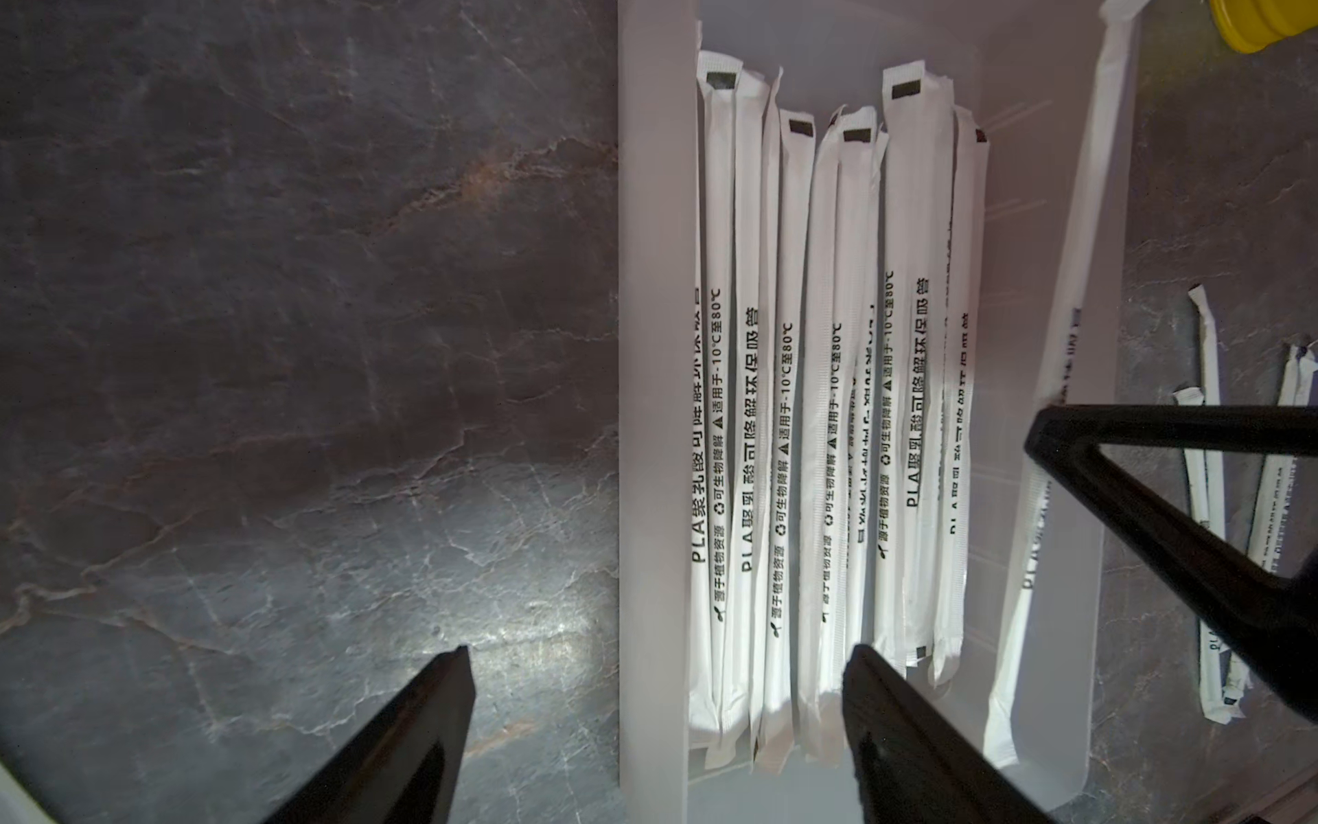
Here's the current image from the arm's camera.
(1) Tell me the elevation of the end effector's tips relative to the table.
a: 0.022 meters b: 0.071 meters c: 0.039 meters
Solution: b
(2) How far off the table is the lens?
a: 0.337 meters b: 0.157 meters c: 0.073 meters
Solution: b
